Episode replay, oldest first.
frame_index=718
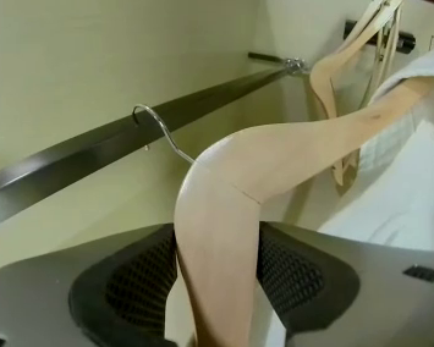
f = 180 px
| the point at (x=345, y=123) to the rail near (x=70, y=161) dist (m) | 0.152 |
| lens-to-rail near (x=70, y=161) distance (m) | 0.083 |
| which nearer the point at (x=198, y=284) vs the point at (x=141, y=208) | point at (x=198, y=284) |
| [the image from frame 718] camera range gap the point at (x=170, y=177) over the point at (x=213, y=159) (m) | 0.375 |
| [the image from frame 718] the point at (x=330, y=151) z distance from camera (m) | 0.093 |
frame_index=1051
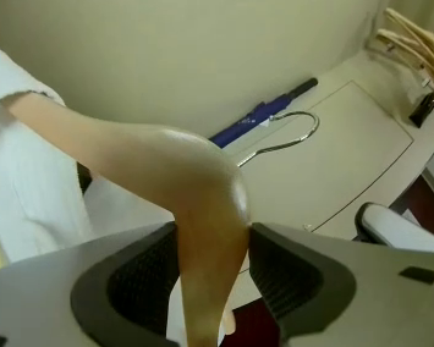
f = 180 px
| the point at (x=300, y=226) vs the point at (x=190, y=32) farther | point at (x=300, y=226) |
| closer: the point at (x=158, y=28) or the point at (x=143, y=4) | point at (x=143, y=4) |
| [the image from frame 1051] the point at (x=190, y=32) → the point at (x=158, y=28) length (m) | 0.068 |
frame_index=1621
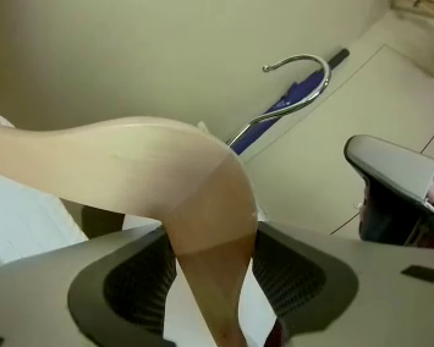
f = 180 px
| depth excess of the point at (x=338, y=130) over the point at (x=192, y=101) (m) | 0.077 |
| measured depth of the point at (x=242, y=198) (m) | 0.089 |
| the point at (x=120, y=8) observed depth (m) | 0.214 |
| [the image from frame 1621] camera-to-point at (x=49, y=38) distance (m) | 0.198 |
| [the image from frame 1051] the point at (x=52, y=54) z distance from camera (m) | 0.213 |
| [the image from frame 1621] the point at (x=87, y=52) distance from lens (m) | 0.255 |
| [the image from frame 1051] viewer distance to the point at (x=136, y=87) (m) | 0.363 |
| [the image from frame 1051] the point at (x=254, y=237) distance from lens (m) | 0.094 |
